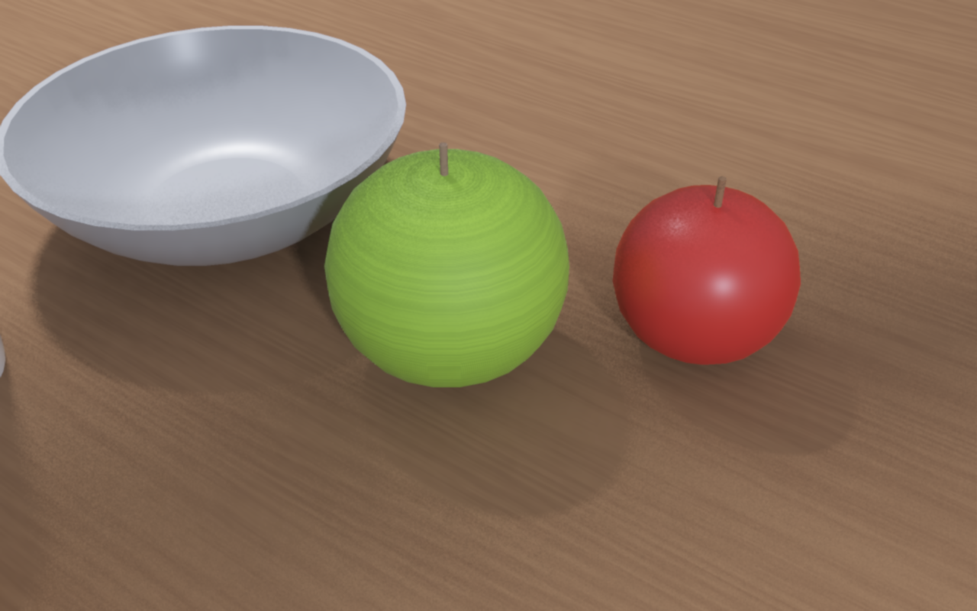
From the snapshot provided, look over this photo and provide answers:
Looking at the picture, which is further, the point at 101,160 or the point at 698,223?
the point at 101,160

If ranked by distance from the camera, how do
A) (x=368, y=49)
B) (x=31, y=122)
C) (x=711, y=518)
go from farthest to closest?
(x=368, y=49)
(x=31, y=122)
(x=711, y=518)

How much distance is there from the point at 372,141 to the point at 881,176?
220 mm

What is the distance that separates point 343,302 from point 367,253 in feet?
0.063

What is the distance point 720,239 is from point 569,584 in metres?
0.113

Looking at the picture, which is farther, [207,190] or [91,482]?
[207,190]

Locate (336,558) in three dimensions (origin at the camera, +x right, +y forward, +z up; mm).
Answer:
(-43, 277, -72)

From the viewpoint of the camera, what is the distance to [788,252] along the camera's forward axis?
30.8 centimetres

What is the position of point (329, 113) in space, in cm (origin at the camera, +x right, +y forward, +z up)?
(-7.0, 42.8, 8.4)

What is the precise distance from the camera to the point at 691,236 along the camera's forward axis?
0.303 meters

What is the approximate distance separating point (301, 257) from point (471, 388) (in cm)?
9.8

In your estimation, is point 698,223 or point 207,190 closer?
point 698,223

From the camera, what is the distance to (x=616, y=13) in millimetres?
551

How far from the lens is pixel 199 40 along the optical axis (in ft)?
1.424

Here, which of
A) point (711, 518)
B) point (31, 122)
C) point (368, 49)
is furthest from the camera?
point (368, 49)

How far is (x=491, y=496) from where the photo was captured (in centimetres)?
29.4

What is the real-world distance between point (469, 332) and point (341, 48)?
19.1 cm

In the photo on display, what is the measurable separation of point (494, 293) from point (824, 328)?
0.137 m

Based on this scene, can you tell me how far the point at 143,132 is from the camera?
0.425 m

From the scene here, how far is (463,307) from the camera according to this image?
0.282m

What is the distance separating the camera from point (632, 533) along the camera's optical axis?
283 mm

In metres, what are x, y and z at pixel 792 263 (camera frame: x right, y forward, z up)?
(0.096, 0.310, 0.013)

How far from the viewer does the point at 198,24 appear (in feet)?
1.776
